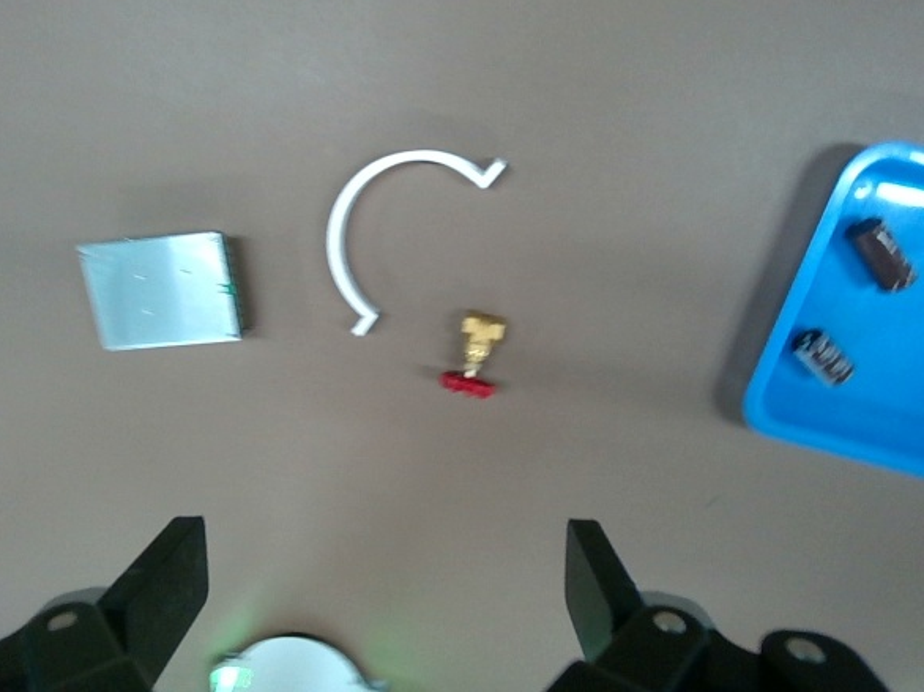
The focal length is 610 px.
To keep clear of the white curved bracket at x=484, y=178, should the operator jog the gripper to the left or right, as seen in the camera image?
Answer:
Left.
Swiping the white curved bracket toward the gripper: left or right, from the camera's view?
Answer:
Left.
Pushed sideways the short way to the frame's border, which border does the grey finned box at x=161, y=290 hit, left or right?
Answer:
Left.
